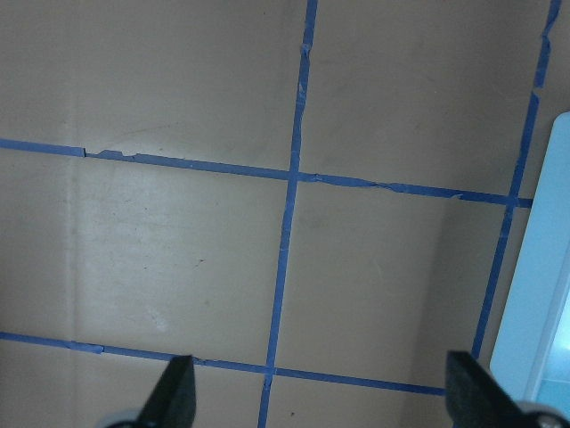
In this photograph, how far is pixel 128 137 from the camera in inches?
17.84

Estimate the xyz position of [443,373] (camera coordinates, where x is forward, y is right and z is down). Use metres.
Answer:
(0.495, 0.188, 0.190)

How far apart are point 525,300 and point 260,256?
285 mm

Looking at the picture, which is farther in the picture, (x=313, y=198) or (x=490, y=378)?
(x=313, y=198)

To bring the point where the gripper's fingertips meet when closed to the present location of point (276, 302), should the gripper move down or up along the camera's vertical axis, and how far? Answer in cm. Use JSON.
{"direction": "down", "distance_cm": 4.6}

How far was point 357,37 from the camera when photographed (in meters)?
0.419

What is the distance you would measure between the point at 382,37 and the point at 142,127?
0.880 ft

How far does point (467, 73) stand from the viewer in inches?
16.57

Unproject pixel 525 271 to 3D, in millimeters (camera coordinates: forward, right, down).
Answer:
(439, 253, 61)

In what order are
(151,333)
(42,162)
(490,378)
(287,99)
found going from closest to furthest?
1. (490,378)
2. (287,99)
3. (42,162)
4. (151,333)

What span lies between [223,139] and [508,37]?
1.007 feet

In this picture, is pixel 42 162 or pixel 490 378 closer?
pixel 490 378

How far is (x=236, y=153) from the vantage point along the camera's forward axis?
0.451 metres

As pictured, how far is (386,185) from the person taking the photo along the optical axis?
450 mm

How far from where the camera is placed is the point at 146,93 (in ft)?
1.450

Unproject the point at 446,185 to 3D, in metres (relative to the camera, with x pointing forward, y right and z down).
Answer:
(0.447, 0.172, -0.030)

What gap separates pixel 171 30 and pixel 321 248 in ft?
0.919

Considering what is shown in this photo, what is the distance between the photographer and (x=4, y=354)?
52.0cm

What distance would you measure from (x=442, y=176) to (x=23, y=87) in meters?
0.463

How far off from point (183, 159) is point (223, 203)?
6.5 cm

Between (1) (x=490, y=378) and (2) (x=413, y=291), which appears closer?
(1) (x=490, y=378)

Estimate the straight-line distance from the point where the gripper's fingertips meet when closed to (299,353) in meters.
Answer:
0.356

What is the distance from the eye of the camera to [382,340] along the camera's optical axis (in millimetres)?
489

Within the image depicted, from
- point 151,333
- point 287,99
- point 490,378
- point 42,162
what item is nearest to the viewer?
point 490,378

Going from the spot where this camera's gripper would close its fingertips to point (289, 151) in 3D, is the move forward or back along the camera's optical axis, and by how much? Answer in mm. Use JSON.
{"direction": "forward", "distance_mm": 287}

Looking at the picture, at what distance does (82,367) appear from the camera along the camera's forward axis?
1.701ft

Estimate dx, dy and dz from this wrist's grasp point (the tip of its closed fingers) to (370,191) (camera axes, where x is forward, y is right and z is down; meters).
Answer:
(0.292, 0.079, -0.082)
